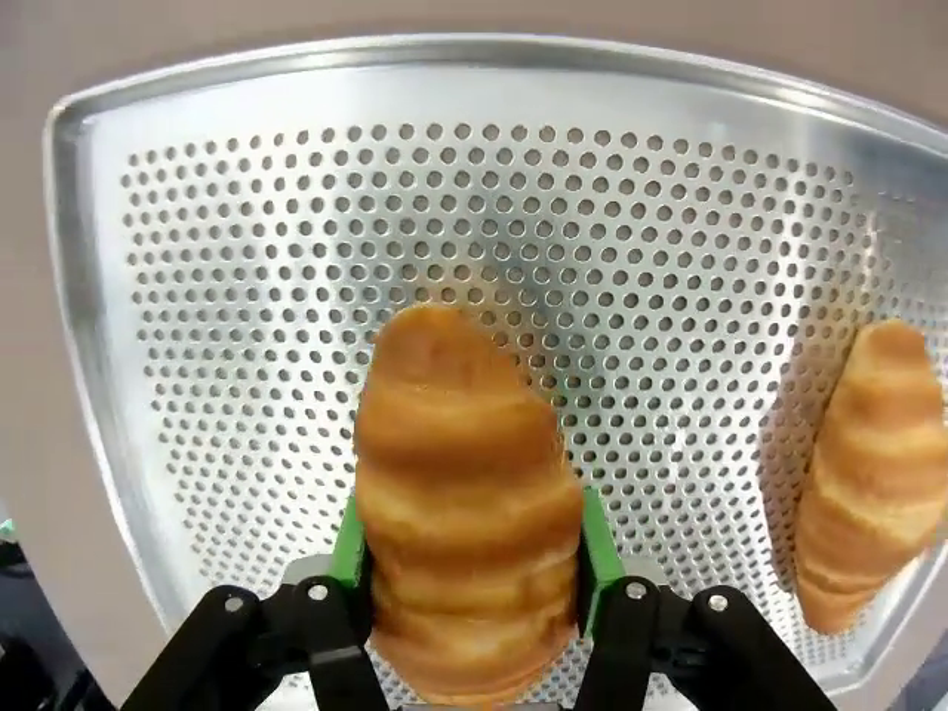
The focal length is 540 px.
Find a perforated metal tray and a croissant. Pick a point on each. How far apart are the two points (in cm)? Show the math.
Perforated metal tray: at (673, 228), depth ≈ 15.3 cm
Croissant: at (468, 496), depth ≈ 10.6 cm
Offset across the image ≈ 9.2 cm
Depth offset = 15.3 − 10.6 = 4.7 cm
Straight-line distance = √(offset across the image² + depth offset²) = √(9.2² + 4.7²) = 10.3 cm
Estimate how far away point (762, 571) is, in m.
0.203
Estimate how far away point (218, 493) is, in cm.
19.3
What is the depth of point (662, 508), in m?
0.190
